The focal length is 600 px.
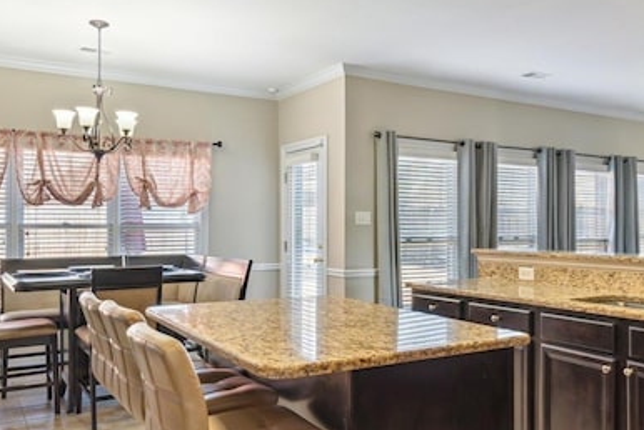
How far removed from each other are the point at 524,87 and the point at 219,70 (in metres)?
3.05

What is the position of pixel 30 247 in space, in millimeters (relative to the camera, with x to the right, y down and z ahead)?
(-2490, 284, 5360)

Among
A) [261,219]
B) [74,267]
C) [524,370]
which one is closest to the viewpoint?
[524,370]

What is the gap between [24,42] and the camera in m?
4.81

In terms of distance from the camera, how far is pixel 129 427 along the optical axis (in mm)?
3879

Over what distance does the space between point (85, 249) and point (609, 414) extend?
180 inches

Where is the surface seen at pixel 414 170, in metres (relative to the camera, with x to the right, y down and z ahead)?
(0.89, -0.42, 5.72)

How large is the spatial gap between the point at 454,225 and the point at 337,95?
5.63 feet

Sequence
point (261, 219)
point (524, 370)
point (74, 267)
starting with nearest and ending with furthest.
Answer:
1. point (524, 370)
2. point (74, 267)
3. point (261, 219)

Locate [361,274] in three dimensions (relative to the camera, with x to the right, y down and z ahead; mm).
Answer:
(358, 532, 5384)

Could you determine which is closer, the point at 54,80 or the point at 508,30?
the point at 508,30

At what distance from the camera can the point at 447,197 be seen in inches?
231

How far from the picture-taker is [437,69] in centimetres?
542

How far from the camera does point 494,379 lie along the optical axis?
6.40 feet

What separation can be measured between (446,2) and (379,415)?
2.92 meters

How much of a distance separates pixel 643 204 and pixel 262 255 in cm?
484

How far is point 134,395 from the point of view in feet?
6.48

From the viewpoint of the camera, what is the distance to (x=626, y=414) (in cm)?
246

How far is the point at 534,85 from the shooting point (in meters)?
6.03

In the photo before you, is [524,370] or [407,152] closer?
[524,370]

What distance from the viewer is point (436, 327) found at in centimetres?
210

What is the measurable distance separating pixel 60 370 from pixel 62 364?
0.22 m

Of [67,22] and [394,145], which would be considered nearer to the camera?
[67,22]
